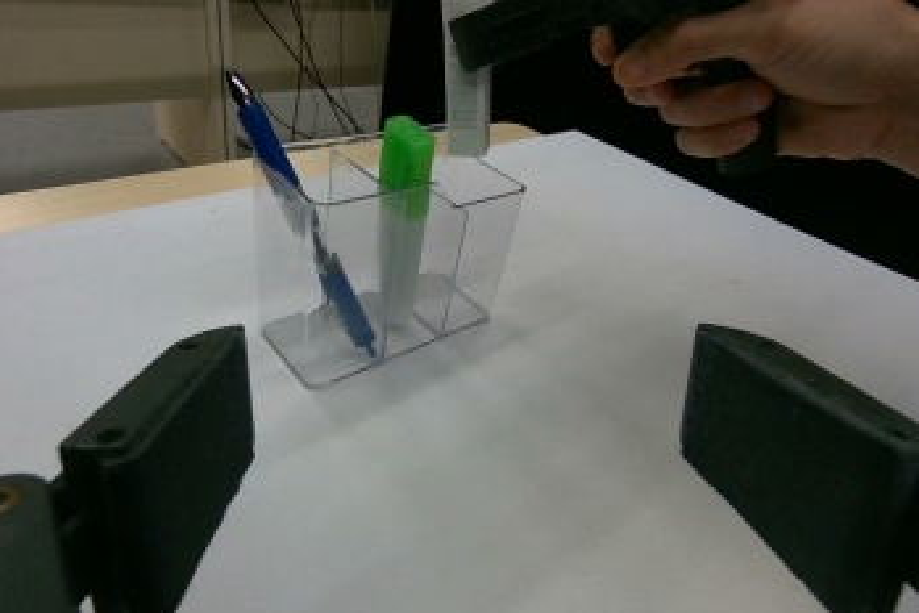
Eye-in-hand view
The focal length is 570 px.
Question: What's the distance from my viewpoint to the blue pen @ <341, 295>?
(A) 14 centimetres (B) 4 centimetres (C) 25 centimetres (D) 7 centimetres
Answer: C

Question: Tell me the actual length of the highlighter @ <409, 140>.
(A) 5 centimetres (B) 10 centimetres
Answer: B

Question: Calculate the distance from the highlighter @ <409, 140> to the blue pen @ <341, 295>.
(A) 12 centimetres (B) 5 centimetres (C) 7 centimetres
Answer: C

